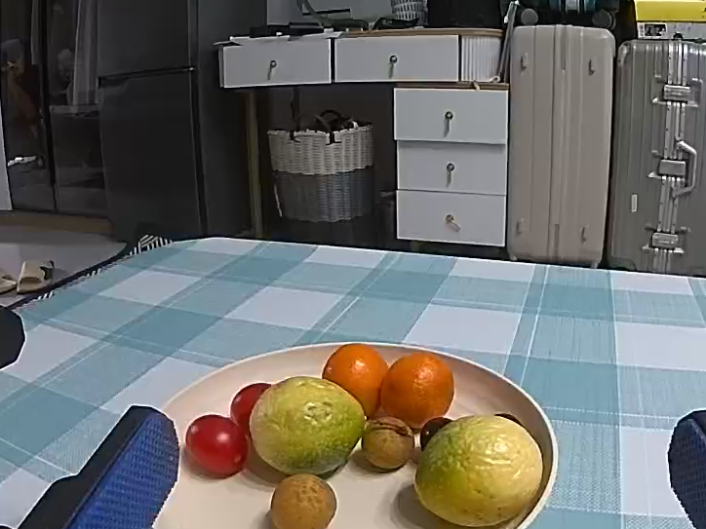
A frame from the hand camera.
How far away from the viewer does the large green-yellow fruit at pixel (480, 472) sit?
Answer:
It's about 23cm away.
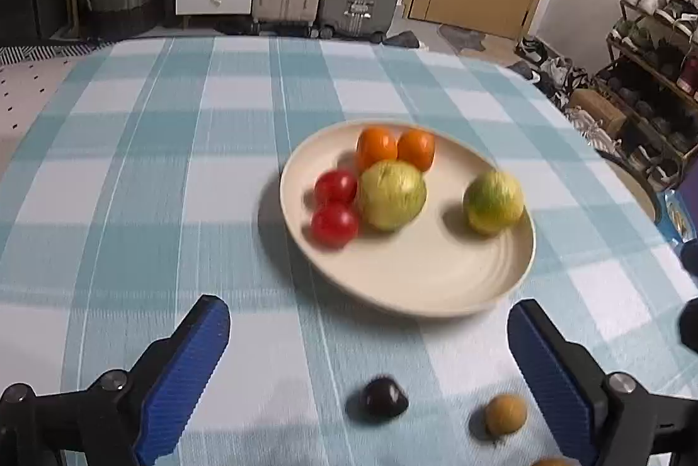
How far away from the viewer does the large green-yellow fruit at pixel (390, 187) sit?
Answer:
It's about 30cm away.
